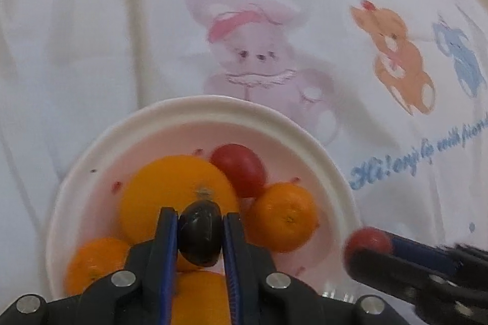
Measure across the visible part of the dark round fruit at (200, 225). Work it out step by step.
Real span ≈ 2.5 cm
Endpoints: (200, 199), (200, 266)
Span in the image = 266 - 199 = 67 px
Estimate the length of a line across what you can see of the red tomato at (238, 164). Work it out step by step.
Real span ≈ 3.8 cm
Endpoints: (223, 144), (261, 193)
Span in the image = √((261 - 223)² + (193 - 144)²) = 62 px
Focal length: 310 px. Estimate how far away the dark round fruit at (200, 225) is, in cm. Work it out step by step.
Distance from the camera = focal length · real span / span in the image = 310 · 2.5 / 67 = 11.6 cm
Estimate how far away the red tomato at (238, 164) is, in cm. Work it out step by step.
Distance from the camera = focal length · real span / span in the image = 310 · 3.8 / 62 = 19.0 cm
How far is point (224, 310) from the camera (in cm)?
13.0
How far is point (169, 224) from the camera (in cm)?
10.7
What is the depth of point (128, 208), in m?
0.15
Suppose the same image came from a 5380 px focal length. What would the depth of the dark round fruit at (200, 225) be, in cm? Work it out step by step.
Distance from the camera = focal length · real span / span in the image = 5380 · 2.5 / 67 = 200.7 cm
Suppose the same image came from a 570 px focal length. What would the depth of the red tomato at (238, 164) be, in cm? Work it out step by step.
Distance from the camera = focal length · real span / span in the image = 570 · 3.8 / 62 = 34.9 cm
